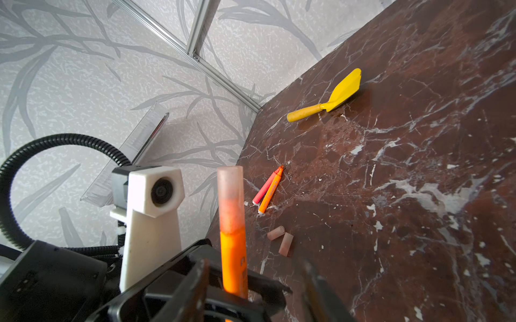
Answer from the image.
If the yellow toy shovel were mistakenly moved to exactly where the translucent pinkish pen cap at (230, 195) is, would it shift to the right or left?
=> left
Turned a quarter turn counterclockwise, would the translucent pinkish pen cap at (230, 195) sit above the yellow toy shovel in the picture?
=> no
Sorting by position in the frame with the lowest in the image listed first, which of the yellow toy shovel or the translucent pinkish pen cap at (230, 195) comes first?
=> the translucent pinkish pen cap
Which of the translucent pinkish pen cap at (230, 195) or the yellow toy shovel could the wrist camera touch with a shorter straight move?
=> the translucent pinkish pen cap
